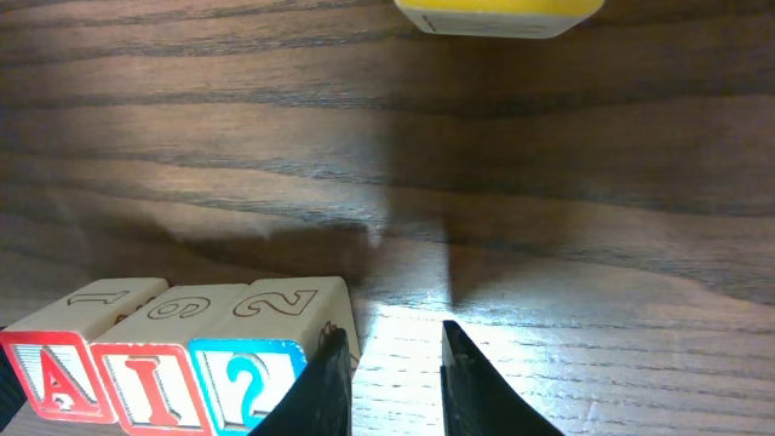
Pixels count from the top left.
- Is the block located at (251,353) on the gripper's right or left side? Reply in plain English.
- To grasp the block located at (251,353), the jaws have to slide left.
